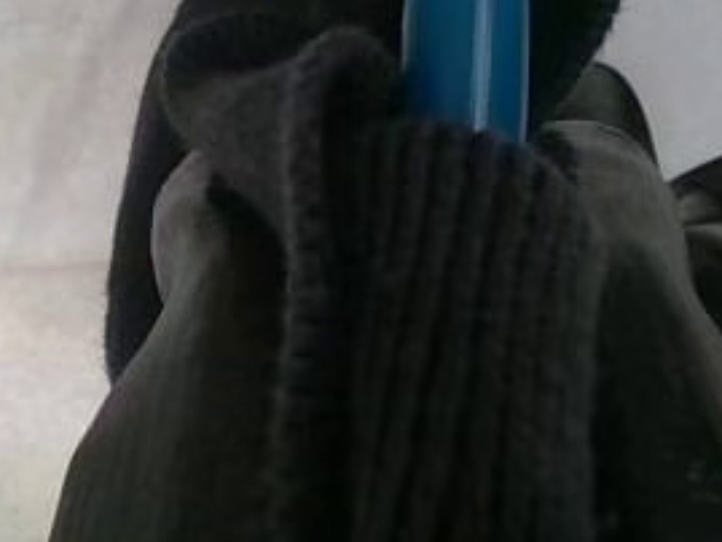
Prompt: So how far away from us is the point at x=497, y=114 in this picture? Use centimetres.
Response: ~7.4 centimetres

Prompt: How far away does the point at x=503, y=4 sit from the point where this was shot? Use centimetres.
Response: ~7.6 centimetres

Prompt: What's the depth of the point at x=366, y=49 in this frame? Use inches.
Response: ~2.8 inches

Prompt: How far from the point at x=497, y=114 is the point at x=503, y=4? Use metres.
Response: ~0.009 metres

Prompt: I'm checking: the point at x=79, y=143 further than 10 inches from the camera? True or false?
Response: true

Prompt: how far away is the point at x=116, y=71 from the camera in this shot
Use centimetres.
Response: ~63.9 centimetres

